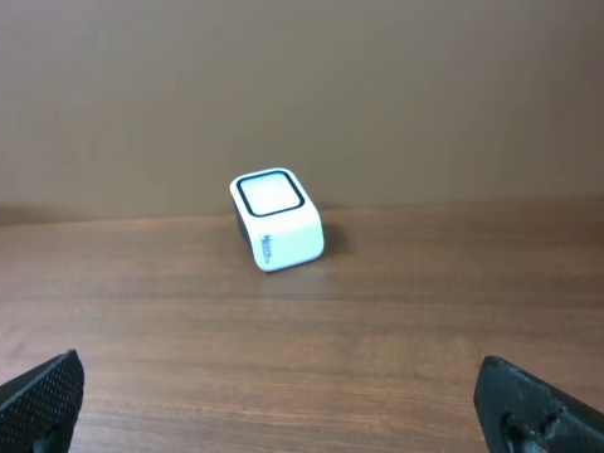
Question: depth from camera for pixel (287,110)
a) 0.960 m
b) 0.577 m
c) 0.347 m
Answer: b

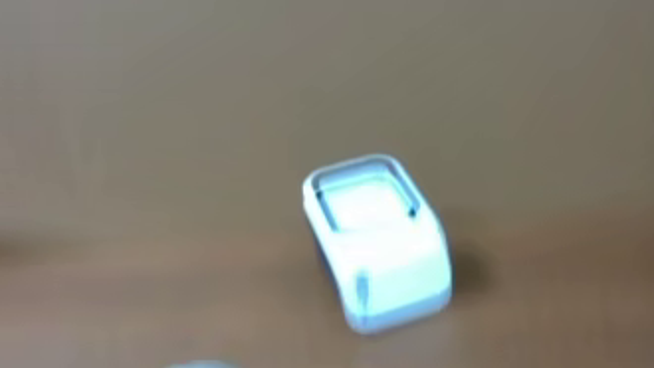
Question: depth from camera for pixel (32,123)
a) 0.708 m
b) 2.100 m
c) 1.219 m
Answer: a

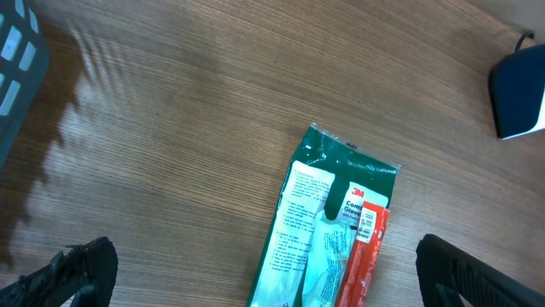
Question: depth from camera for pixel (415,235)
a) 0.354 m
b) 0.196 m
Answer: a

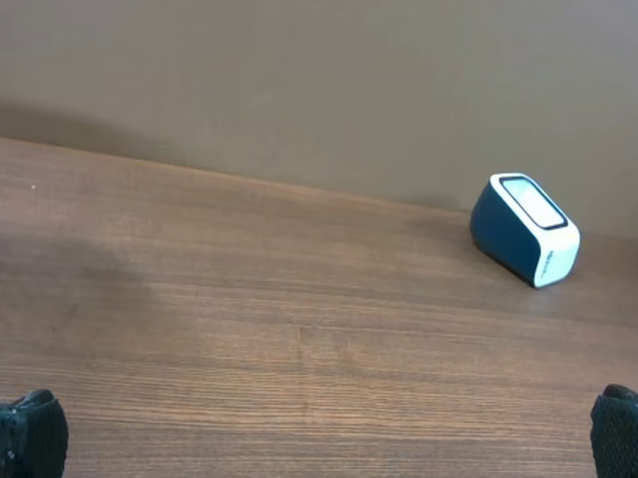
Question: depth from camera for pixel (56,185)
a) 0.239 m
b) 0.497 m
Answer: b

